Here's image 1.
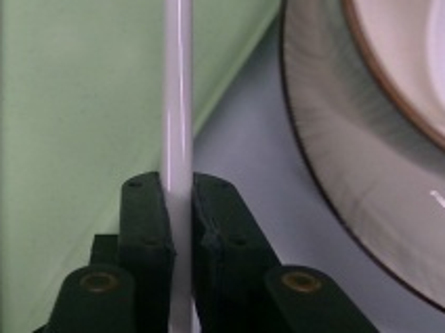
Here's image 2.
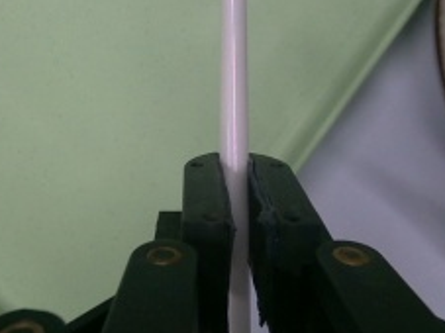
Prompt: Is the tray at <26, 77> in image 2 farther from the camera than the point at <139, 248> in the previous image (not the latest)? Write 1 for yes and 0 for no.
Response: 1

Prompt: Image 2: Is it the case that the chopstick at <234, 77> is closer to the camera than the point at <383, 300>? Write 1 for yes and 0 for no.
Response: 0

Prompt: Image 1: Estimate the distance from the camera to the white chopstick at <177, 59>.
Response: About 9.4 centimetres.

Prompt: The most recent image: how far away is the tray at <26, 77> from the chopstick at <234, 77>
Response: About 12.0 centimetres.

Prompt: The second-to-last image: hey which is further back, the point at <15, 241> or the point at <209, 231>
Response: The point at <15, 241>.

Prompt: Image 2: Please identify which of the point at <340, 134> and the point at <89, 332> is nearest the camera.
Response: The point at <89, 332>.

